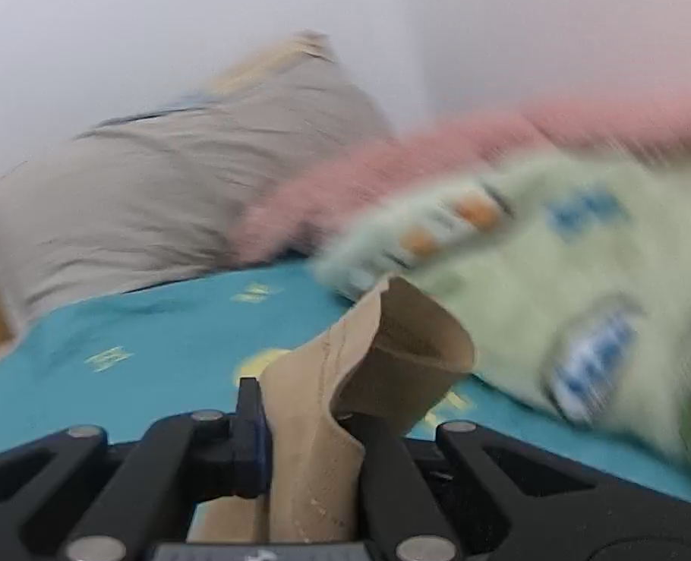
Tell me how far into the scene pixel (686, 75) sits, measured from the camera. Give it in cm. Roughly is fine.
52
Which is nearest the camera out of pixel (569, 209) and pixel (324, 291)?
pixel (569, 209)
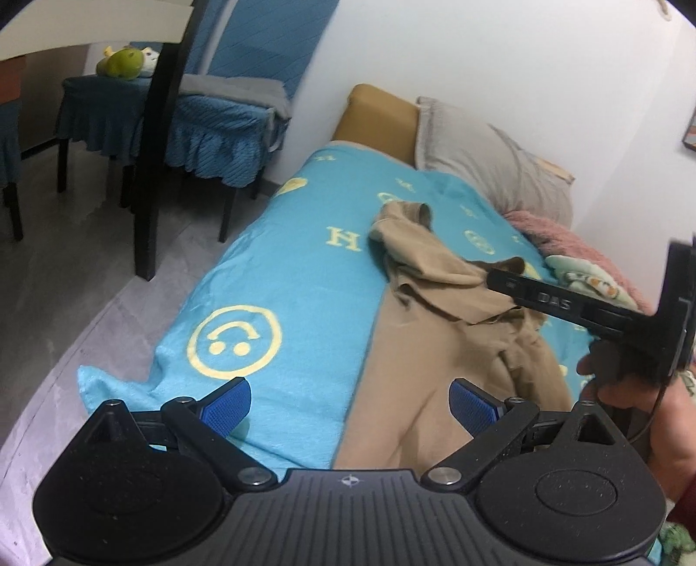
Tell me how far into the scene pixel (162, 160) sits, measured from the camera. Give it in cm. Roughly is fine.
54
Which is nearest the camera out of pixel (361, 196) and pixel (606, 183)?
pixel (361, 196)
